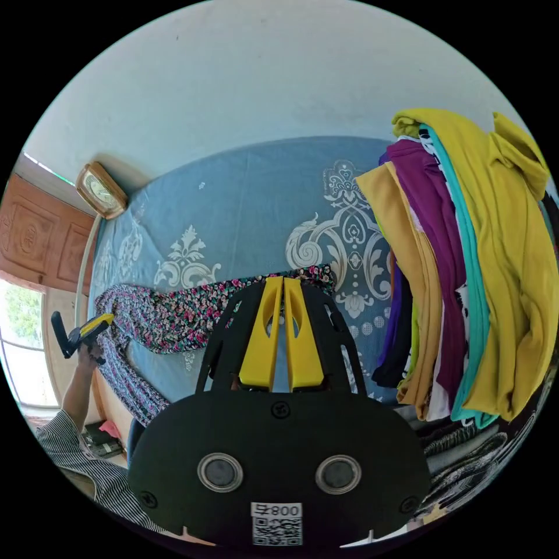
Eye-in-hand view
**Question:** Estimate the distance that separates the spot at (311, 217) and the spot at (225, 268). [cm] Round it. Number only.
**Answer:** 16

**Question:** What depth does the camera see the spot at (165, 303) at? [cm] Round it. Number only.
**Answer:** 29

**Question:** Give me the depth of the spot at (225, 268). [cm] Round it. Number only.
**Answer:** 26

**Question:** Relative to the spot at (312, 331), how far back does the spot at (385, 277) sit? [cm] Round it. Number only.
**Answer:** 11

**Question:** Which is closer: the spot at (382, 209), the spot at (342, 229)?
**Answer:** spot at (382, 209)

